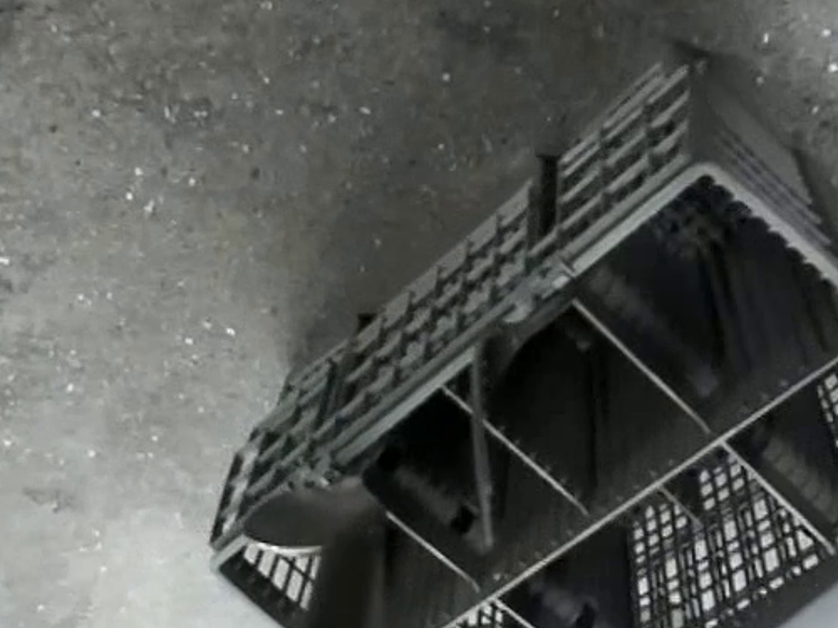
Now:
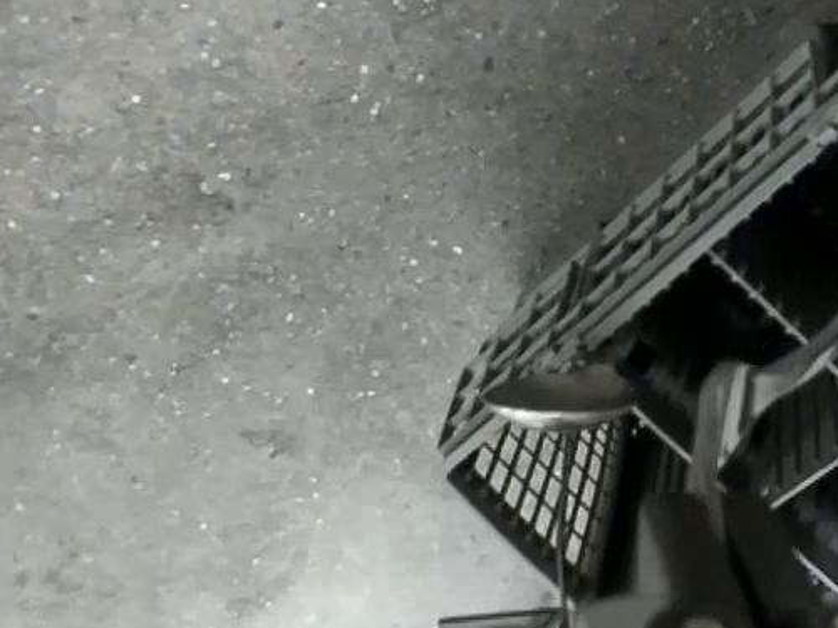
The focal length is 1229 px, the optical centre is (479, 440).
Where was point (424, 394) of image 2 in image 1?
[201, 456]
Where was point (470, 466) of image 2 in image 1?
[239, 558]
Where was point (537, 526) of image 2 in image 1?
[301, 603]
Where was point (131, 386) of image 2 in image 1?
out of view
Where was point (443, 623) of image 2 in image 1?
out of view
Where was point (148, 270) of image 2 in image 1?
out of view
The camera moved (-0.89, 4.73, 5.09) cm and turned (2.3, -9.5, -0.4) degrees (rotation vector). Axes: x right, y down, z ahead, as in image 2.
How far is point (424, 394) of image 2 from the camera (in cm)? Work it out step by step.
In image 1: (201, 456)
Lens distortion: small
Without the rotation = (201, 456) rotated by (-2.3, 9.5, 0.4) degrees = (409, 503)
Parallax in y = 503 - 394 = 109 px
Pixels from centre = 503 - 440 = 63 px
Depth = (focal length * move down - pixels from centre * move ahead) / parallax = (1229 * 4.73 - 63 * 5.09) / 109 = (5813.17 - 320.67) / 109 = 5492.5 / 109 = 50.4 cm
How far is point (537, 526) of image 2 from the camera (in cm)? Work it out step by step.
In image 1: (301, 603)
Lens distortion: small
Without the rotation = (301, 603) rotated by (-2.3, 9.5, 0.4) degrees = (504, 651)
Parallax in y = 651 - 526 = 125 px
Pixels from centre = 651 - 440 = 211 px
Depth = (focal length * move down - pixels from centre * move ahead) / parallax = (1229 * 4.73 - 211 * 5.09) / 125 = (5813.17 - 1073.99) / 125 = 4739.18 / 125 = 37.9 cm
